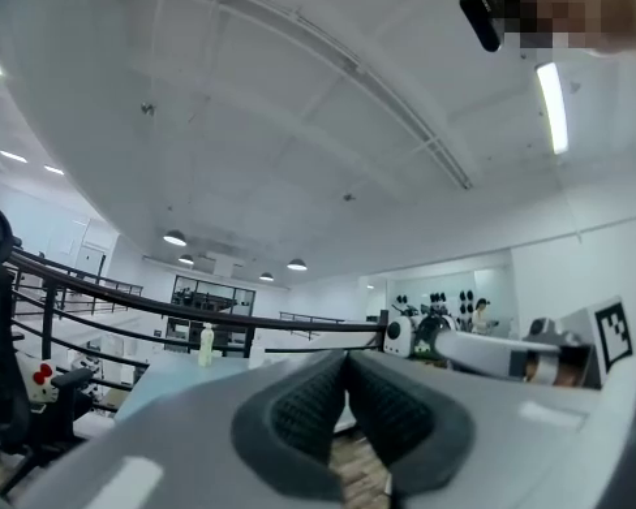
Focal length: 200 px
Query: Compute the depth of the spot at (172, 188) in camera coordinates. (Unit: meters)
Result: 4.29 m
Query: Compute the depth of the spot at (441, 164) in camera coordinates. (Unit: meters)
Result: 2.65 m
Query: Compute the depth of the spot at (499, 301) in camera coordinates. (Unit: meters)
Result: 3.55 m
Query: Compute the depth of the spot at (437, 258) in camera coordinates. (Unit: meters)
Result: 3.37 m
